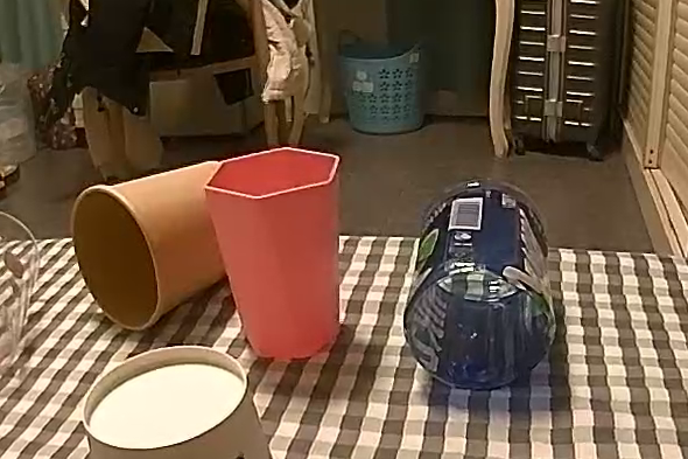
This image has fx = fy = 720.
### If this photo were flipped vertically, which side of the pink cup would the blue plastic bottle at pixel x=481, y=290 appear on, right or left?
right

### Panning a tight window horizontally from the blue plastic bottle at pixel x=481, y=290 toward the pink cup: is that a pan to the left or right?
left

